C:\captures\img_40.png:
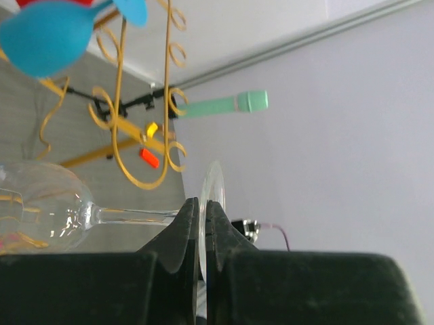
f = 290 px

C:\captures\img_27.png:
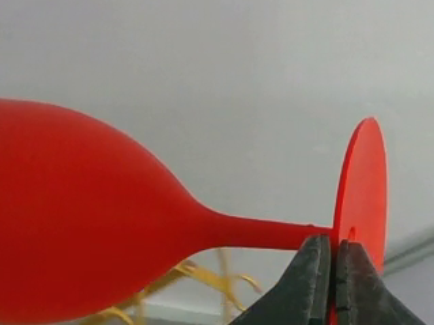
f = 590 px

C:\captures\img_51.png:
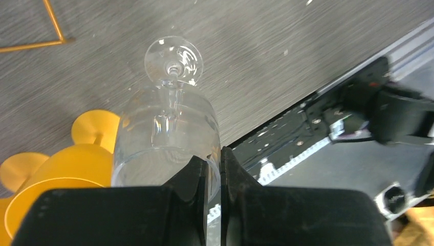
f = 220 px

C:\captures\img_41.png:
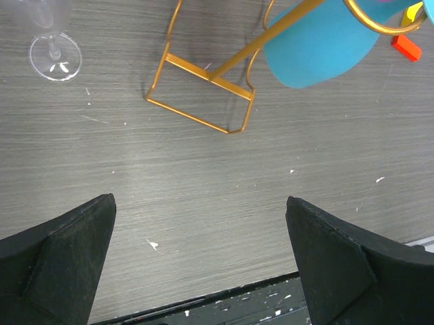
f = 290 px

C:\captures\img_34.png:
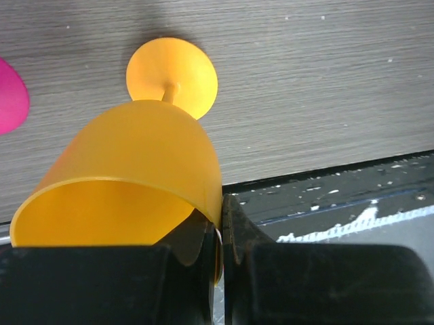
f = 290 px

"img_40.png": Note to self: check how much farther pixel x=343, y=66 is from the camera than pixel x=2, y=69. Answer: Around 394 mm deeper.
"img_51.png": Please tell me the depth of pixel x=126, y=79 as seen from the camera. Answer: That's 305 mm.
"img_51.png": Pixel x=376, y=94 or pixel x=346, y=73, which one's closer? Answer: Pixel x=376, y=94 is closer to the camera.
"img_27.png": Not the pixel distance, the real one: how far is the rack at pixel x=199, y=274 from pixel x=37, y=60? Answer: About 490 mm apart.
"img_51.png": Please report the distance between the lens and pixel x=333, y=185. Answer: Its depth is about 543 mm.
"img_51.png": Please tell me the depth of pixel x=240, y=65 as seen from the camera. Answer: The camera is 347 mm from pixel x=240, y=65.
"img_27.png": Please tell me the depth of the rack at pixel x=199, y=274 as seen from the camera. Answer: Maybe 878 mm.
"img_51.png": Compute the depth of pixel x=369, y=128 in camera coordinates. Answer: Somewhere near 358 mm.
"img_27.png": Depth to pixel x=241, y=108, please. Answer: Roughly 564 mm.
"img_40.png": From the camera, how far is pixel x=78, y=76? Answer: Its depth is about 687 mm.
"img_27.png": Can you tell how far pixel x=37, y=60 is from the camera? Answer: 461 mm.
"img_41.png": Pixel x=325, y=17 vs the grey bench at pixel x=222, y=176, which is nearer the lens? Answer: Closer: pixel x=325, y=17
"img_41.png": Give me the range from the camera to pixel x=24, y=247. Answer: Depth: 77 mm.
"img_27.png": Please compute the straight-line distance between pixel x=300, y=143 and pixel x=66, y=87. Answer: About 255 mm apart.
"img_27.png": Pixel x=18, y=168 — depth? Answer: About 152 mm.
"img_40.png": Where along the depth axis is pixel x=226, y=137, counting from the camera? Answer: 1023 mm or so.
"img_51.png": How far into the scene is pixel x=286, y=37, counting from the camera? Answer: The depth is 352 mm.
